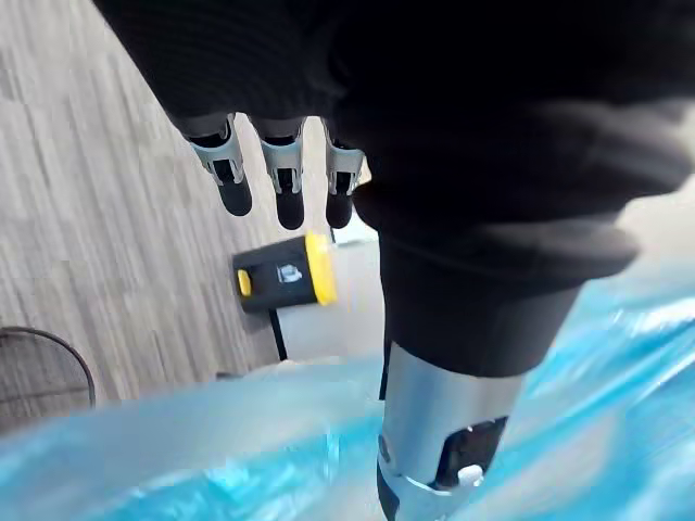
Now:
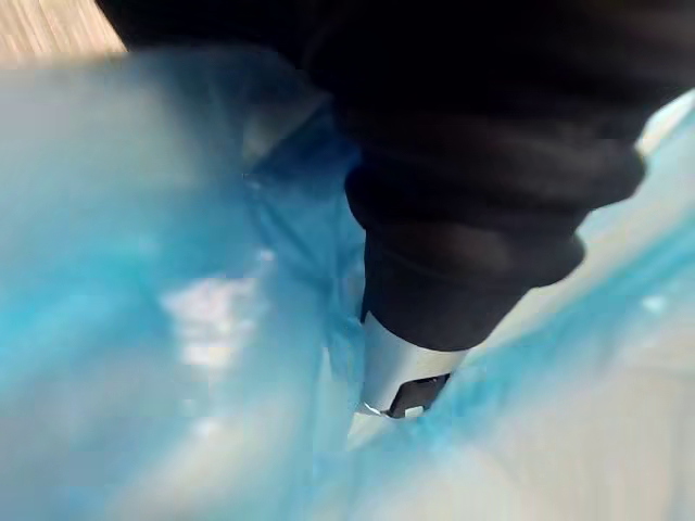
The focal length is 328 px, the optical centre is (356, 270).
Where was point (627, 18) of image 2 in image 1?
on the gripper
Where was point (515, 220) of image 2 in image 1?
on the gripper
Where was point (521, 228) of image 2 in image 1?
on the gripper
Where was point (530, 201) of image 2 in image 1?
on the gripper
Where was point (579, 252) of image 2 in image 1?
on the gripper
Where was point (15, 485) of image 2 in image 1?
out of view
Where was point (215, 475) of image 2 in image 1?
out of view
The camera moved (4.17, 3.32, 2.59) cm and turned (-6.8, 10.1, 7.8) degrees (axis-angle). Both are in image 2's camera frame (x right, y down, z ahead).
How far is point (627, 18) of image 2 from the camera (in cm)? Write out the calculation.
Match in image 1: it moves with the camera, so can't triangulate
Estimated depth ≈ 3.5 cm
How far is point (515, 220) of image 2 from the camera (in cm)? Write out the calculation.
Match in image 1: it moves with the camera, so can't triangulate
Estimated depth ≈ 6.2 cm
